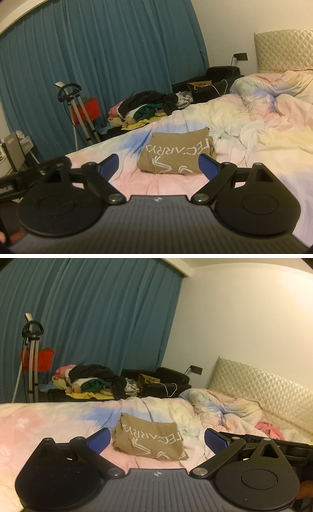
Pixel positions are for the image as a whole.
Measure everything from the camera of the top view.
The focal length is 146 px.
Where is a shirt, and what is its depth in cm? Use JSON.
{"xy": [176, 154], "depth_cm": 46.9}
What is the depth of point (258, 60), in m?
1.044
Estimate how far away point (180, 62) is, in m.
1.854
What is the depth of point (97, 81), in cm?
159.4
